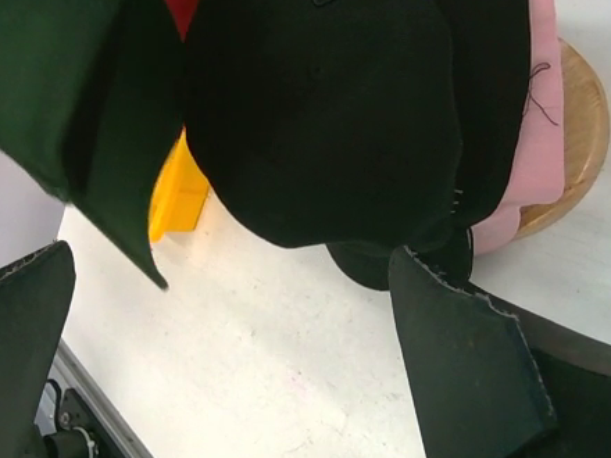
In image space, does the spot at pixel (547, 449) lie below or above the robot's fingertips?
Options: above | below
below
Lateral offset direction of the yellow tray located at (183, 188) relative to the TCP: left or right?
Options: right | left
left
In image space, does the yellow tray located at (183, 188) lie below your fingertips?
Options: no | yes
no
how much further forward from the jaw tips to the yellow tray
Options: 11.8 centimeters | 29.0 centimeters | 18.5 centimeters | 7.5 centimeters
29.0 centimeters
